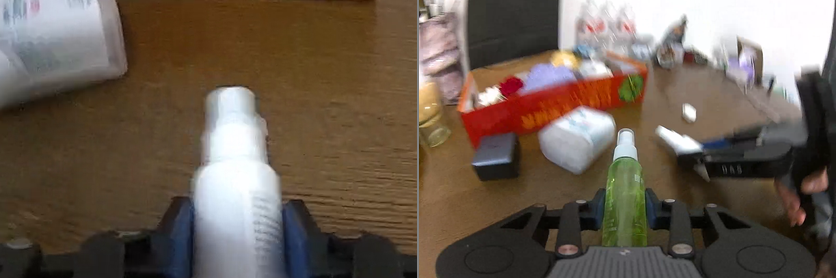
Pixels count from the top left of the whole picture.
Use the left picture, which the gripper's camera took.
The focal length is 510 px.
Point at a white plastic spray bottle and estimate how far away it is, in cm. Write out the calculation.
Location: (239, 213)
Endpoints: (194, 217), (282, 217)
Apparent span = 282 - 194 = 88 px
Physical span: about 2.2 cm
Depth = focal length * physical span / apparent span = 510 * 2.2 / 88 = 12.8 cm
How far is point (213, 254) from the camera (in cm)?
11.5
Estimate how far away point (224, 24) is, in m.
0.27
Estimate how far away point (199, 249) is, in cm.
11.8
